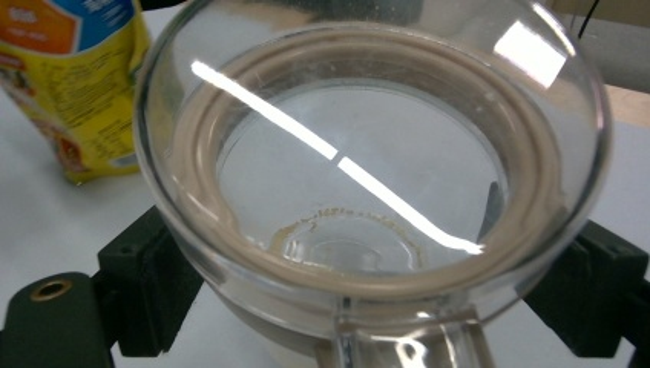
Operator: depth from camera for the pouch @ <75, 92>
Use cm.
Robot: 18.4 centimeters
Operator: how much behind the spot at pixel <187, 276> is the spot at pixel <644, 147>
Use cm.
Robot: 14.3 centimeters
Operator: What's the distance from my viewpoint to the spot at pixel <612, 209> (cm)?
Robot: 19.1 centimeters
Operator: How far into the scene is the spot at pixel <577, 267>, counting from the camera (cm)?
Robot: 6.9 centimeters
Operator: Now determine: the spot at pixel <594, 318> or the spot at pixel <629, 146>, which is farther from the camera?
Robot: the spot at pixel <629, 146>
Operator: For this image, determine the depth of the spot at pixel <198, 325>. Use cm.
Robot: 16.5 centimeters
